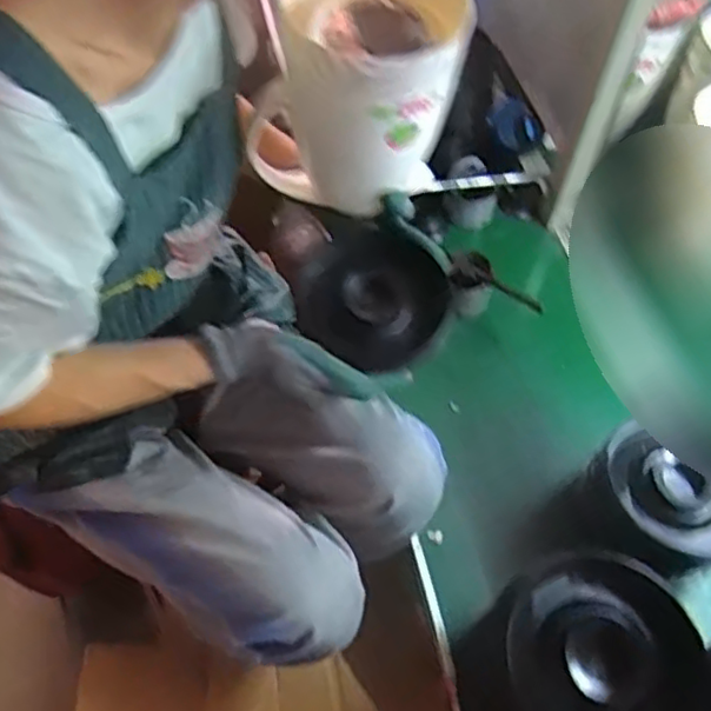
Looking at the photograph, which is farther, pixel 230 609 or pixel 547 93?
pixel 547 93

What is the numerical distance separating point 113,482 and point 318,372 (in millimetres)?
237

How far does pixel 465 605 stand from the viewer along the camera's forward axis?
752 mm

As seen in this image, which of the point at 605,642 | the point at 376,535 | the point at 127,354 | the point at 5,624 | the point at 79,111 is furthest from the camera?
the point at 5,624

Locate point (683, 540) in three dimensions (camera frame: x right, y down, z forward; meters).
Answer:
(0.311, 0.176, 0.684)

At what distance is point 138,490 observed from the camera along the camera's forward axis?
68.4cm

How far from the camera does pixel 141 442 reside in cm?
73.5

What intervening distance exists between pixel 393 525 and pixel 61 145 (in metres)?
0.46

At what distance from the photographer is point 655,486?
72.4 cm

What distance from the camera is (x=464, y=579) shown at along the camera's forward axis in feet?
2.52

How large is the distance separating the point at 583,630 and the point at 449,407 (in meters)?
0.38

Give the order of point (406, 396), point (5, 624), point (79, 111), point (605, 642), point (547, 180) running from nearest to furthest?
point (79, 111) → point (605, 642) → point (406, 396) → point (547, 180) → point (5, 624)

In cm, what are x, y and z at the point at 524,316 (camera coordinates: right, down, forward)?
(23.5, -5.5, 100.3)

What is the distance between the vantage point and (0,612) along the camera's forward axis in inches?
63.19

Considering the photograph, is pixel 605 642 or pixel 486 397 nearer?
pixel 605 642

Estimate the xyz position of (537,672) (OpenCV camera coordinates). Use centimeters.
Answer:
(14.3, 24.9, 56.7)

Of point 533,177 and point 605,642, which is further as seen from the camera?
point 533,177

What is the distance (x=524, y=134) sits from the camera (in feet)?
3.79

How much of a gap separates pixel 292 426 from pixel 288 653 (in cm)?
21.1

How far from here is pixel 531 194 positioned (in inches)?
42.99

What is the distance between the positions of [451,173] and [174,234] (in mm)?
501

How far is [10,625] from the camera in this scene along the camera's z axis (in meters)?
1.59

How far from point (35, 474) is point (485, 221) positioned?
0.68 metres
